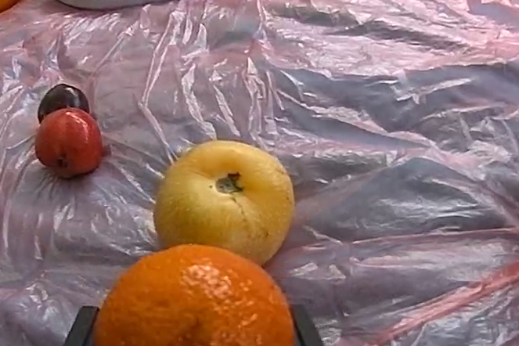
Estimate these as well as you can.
For the red apple at pixel (69, 135) to end up at the yellow apple at pixel (225, 195), does it shift right or left?

right

Keeping the red apple at pixel (69, 135) where it is, which way must the tangerine at pixel (195, 329) be moved to reach it, right or left?

left

Against the yellow apple at pixel (225, 195), is the tangerine at pixel (195, 329) farther from or nearer to the camera? Reply farther or closer.

closer

Compared with the red apple at pixel (69, 135), is the tangerine at pixel (195, 329) farther from the camera or closer to it?

closer

Robot gripper fingers open to 1cm: is the red apple at pixel (69, 135) too wide to fit between them? Yes or no?

yes

If the robot picked up the red apple at pixel (69, 135), which way would it have to carry it in the image to reach the tangerine at pixel (195, 329), down or up?

down

